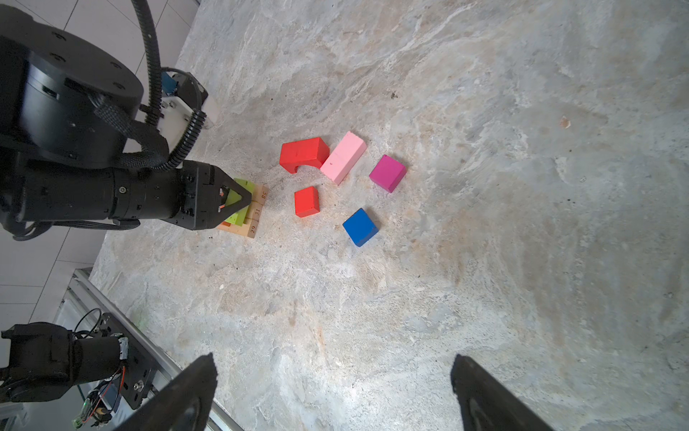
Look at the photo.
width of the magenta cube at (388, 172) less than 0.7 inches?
no

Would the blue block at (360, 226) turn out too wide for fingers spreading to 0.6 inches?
yes

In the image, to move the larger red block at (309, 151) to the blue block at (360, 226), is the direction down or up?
down

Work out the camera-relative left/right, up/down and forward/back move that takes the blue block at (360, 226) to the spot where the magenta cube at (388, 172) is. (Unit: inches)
right by 1.3; up by 2.3; back by 0.0

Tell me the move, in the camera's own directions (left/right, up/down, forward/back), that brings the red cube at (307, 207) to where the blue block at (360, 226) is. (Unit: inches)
right by 2.5; down by 1.0; back by 1.6

